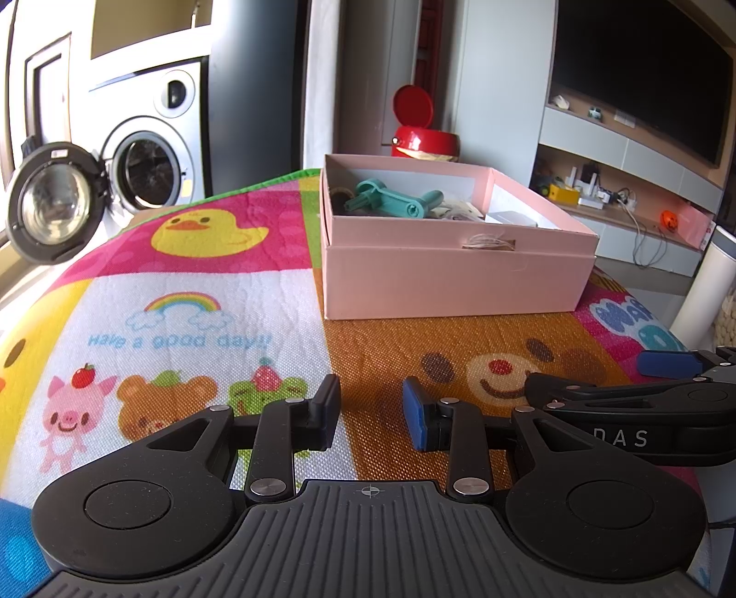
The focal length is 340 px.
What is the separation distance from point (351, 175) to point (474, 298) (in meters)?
0.21

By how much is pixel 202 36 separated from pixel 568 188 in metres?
2.06

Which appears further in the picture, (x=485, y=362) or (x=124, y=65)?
(x=124, y=65)

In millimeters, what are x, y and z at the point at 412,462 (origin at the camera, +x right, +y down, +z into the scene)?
(20, 71, 142)

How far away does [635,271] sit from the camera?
1.70 meters

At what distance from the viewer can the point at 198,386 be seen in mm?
163

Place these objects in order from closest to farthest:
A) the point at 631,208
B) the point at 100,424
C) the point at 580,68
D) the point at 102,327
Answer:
the point at 100,424 → the point at 102,327 → the point at 580,68 → the point at 631,208

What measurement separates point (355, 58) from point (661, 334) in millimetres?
1360

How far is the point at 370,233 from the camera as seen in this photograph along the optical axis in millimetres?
192

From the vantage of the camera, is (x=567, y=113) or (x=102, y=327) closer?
(x=102, y=327)

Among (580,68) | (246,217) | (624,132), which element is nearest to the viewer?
(246,217)

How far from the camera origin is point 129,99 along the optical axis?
904 millimetres

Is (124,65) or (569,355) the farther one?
(124,65)

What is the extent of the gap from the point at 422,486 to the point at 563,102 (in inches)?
75.84

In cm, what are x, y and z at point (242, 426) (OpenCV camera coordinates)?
(-3.6, 3.5, 8.8)

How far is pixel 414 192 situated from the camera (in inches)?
14.77

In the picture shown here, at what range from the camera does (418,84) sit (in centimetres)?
141.5

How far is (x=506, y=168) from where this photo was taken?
1.53 m

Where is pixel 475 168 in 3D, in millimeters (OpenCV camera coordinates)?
(127, -161, 372)

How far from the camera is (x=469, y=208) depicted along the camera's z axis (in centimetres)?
37.4

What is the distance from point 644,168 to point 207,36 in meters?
2.31

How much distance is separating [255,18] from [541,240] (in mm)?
1195

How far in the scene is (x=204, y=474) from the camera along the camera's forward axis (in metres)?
0.06
